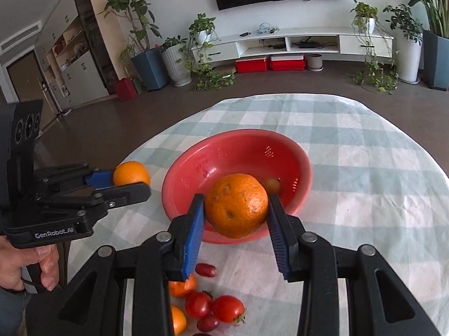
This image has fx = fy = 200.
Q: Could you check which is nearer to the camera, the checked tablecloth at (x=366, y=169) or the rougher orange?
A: the rougher orange
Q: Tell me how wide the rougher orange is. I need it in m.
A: 0.035 metres
